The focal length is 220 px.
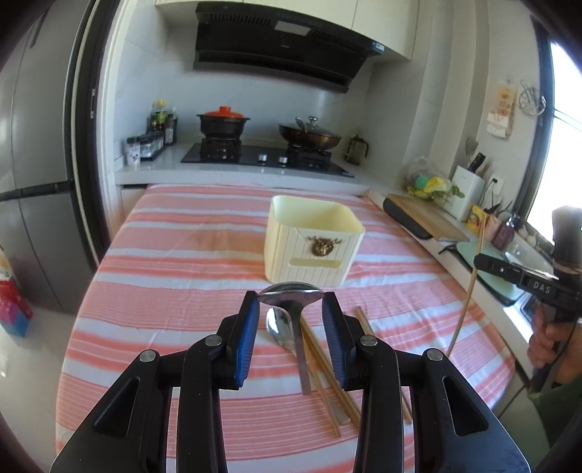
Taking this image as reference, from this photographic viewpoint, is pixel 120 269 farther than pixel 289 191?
No

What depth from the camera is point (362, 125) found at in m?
1.274

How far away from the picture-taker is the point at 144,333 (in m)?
0.258

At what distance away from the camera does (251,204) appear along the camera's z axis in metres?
0.669

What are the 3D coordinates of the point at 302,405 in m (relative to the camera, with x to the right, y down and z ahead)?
(0.017, 0.208, 0.228)

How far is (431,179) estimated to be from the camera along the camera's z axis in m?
0.865

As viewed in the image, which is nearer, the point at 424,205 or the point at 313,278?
the point at 313,278

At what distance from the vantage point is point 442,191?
0.867 m

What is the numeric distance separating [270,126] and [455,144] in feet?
3.404

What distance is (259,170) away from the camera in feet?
2.635

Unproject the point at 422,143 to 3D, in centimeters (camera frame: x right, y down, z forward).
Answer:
(69.7, -51.0, 94.7)

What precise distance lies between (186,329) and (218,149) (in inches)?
32.69

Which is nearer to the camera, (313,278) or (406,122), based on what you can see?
(313,278)

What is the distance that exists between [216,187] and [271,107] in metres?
0.736

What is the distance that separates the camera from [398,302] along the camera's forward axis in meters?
0.420

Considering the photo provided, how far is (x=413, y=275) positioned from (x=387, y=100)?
106.3cm

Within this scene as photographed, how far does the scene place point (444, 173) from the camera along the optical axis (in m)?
0.912
